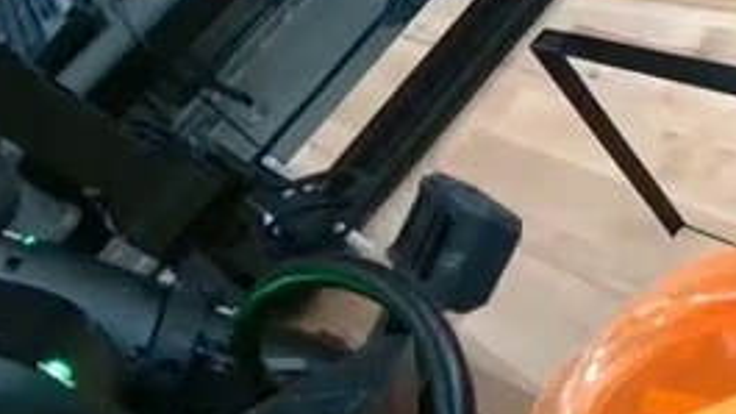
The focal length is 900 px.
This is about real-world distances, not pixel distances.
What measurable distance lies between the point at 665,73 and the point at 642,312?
148 mm

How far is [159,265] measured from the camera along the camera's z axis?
26.33 inches

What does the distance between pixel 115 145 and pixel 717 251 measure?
1.242 ft

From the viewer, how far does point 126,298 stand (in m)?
0.276

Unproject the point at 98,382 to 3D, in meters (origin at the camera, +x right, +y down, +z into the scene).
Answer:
(-0.060, 0.041, 0.229)

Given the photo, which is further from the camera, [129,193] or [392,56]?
[392,56]

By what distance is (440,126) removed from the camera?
754 mm

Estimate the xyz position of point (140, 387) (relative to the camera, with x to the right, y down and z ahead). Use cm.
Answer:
(-5.9, 4.9, 26.3)

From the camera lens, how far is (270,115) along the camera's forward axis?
340.1 cm

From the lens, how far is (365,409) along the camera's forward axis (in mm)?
88

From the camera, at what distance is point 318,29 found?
11.870ft

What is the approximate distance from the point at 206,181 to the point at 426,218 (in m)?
0.411

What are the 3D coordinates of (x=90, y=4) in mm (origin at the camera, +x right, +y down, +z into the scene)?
(-285, -216, 1061)

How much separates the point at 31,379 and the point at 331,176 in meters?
0.592

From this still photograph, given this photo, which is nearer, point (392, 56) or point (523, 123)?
point (523, 123)

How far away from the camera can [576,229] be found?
1.854ft

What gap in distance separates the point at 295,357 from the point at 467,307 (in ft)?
0.173

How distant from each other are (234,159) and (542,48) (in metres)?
0.416

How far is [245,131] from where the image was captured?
11.305 feet

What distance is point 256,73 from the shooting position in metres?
3.734
